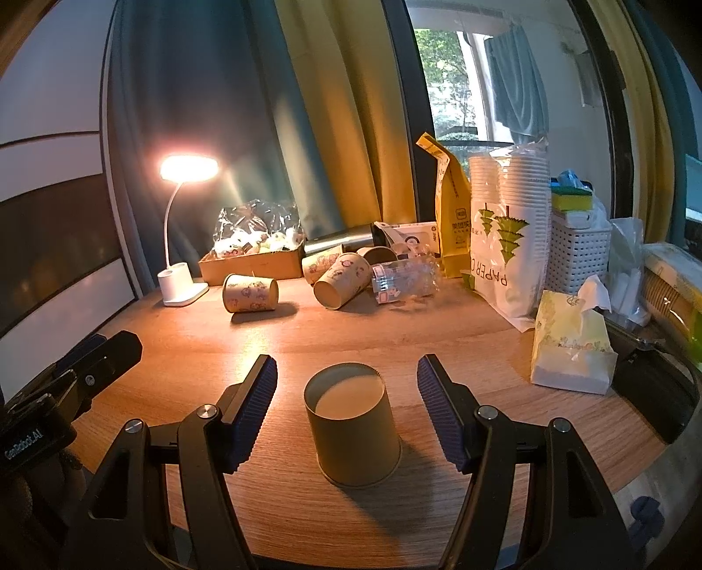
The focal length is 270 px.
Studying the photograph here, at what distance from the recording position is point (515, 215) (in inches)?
10.67

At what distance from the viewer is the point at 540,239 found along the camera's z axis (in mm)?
263

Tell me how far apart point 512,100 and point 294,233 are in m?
1.505

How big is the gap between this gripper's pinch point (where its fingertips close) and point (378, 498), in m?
0.119

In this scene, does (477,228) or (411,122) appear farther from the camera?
(411,122)

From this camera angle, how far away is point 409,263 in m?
0.401

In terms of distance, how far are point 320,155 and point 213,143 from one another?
0.949 ft

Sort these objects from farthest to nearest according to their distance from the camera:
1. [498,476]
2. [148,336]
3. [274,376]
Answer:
[148,336] > [274,376] > [498,476]

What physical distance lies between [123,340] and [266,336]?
0.926ft

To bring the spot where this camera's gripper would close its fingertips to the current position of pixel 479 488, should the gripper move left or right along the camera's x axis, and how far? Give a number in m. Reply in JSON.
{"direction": "right", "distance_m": 0.030}

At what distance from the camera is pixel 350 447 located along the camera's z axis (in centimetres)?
14.6

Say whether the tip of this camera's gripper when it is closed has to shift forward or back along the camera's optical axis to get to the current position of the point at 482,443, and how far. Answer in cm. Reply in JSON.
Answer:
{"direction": "back", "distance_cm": 6.6}

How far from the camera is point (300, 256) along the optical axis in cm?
58.3

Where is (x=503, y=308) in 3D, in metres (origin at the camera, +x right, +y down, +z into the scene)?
(0.216, 0.028, 0.327)

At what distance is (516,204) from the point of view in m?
0.266

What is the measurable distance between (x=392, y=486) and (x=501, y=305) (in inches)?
11.07

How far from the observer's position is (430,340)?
0.318 m

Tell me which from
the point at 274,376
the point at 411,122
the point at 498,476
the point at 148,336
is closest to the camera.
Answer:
the point at 498,476

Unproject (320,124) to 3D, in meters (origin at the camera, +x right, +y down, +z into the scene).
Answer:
(-0.055, -0.334, 0.481)

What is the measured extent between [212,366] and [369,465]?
0.851 feet

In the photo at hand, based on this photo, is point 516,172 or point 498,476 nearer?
point 498,476

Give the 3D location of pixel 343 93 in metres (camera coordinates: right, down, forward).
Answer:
(-0.006, -0.393, 0.443)

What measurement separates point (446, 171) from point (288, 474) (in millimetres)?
459

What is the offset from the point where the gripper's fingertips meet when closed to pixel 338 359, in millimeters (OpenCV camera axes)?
(-11, 49, 184)

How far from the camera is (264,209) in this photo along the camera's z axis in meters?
0.605

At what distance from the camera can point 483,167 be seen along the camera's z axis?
1.037 feet

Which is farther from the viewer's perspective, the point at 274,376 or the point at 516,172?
the point at 516,172
